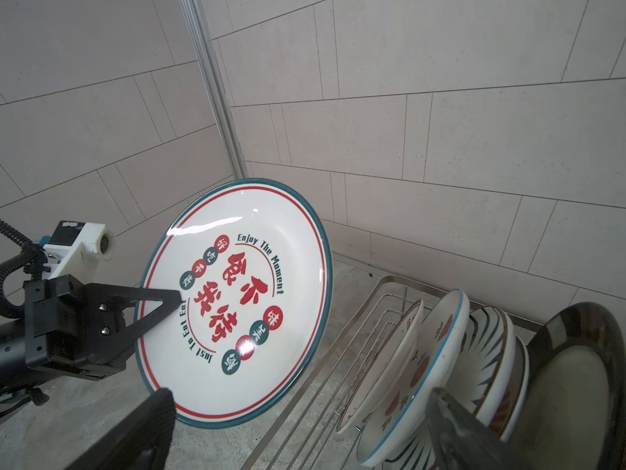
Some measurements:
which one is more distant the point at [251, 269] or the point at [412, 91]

the point at [412, 91]

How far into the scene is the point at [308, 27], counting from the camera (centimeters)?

about 47.8 cm

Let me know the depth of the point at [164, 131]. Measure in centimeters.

about 60.6 cm

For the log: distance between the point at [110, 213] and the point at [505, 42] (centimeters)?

about 72.2 cm

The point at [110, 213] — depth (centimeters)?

about 55.2 cm

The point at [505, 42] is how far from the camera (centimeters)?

about 34.8 cm

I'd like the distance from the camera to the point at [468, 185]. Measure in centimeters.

about 44.5 cm

